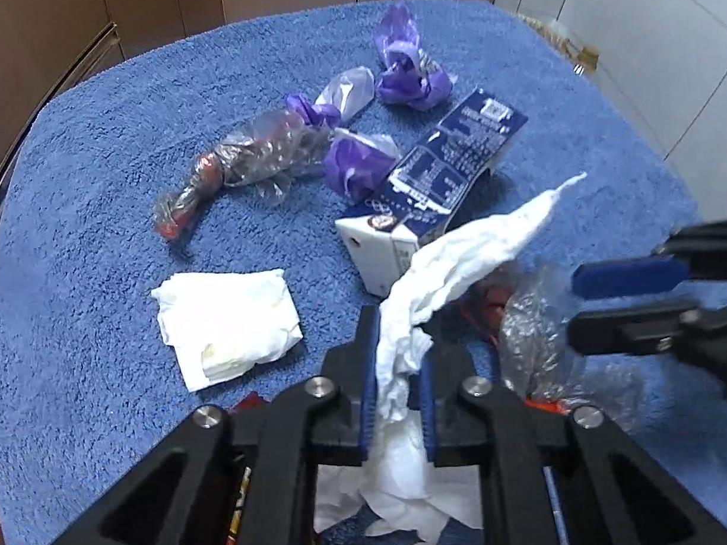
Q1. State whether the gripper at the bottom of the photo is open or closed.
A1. The gripper is closed around a twisted piece of white tissue.

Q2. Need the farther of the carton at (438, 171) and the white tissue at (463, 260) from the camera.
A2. the carton

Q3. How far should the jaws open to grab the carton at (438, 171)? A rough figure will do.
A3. roughly 4 cm

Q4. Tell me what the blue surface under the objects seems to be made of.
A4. Soft, towel-like fabric

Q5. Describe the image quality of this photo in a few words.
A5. Slightly soft and grainy, with the right edge blurry

